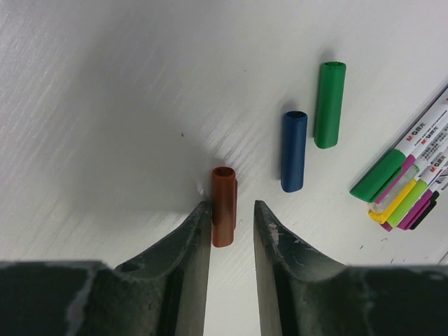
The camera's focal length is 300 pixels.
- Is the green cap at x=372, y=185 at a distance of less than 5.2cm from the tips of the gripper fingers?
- no
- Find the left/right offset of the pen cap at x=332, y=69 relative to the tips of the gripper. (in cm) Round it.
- right: 5cm
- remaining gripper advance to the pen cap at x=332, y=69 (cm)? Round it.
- approximately 4cm
